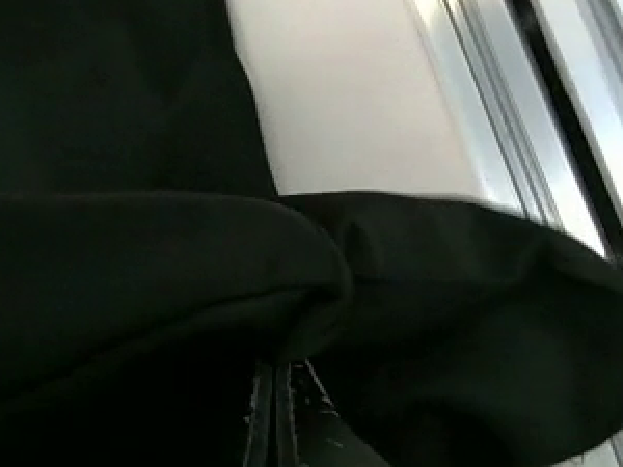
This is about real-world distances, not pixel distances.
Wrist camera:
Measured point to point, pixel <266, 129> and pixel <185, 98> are 2.9 cm apart.
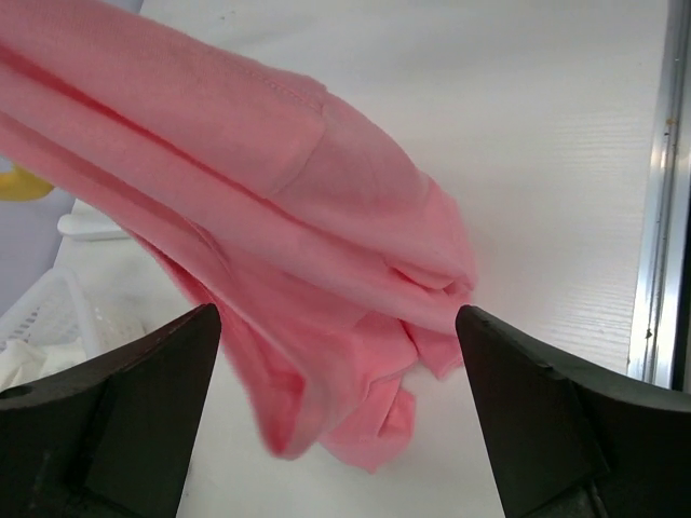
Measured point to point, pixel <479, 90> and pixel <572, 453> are 35.3 cm apart.
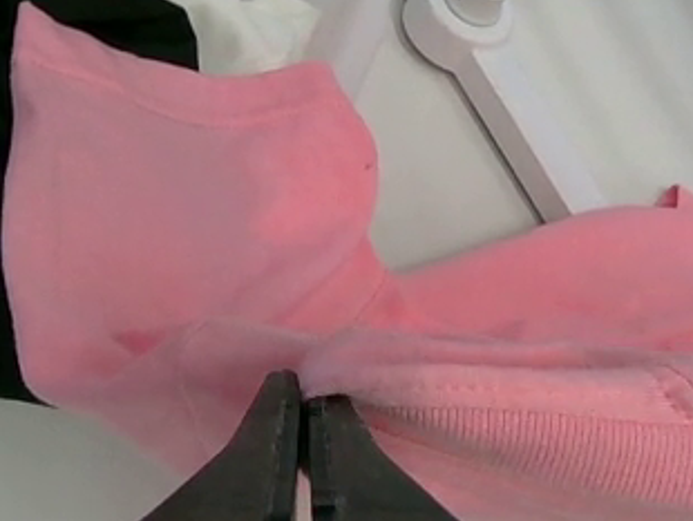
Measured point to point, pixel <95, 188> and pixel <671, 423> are 16.9 cm apart.
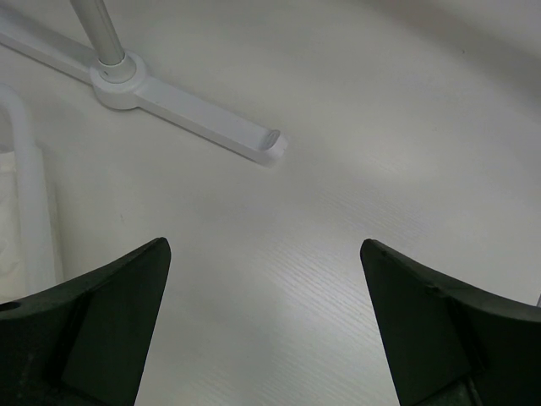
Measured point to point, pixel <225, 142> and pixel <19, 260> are 19.7 cm apart.
